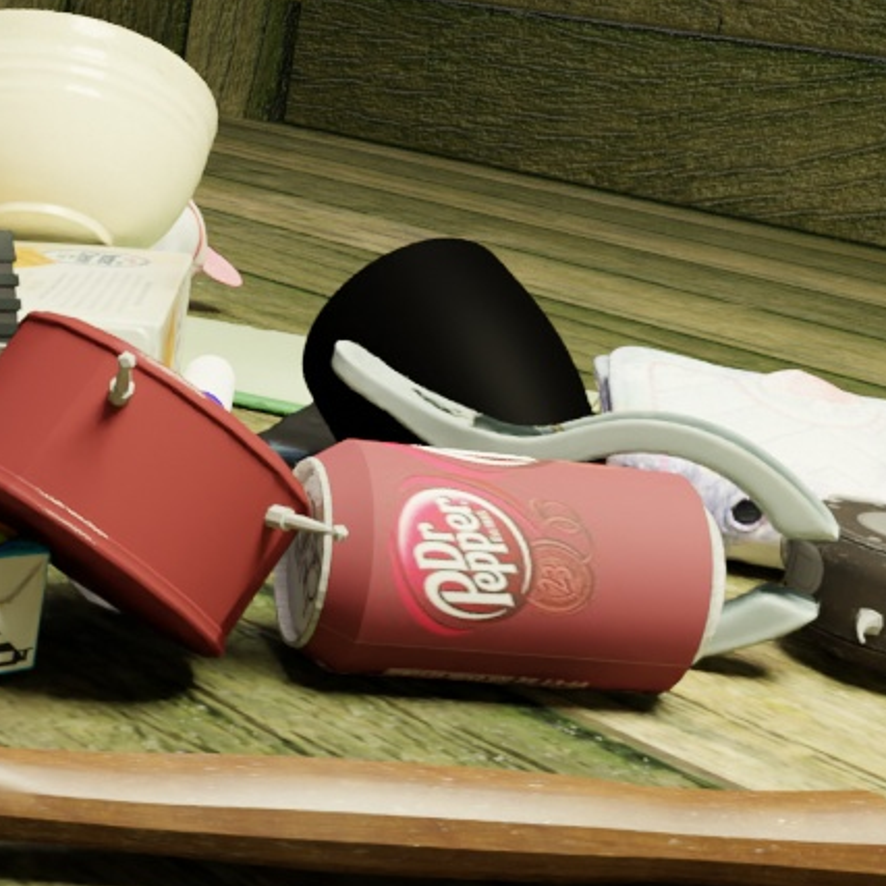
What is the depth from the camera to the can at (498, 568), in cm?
52.5
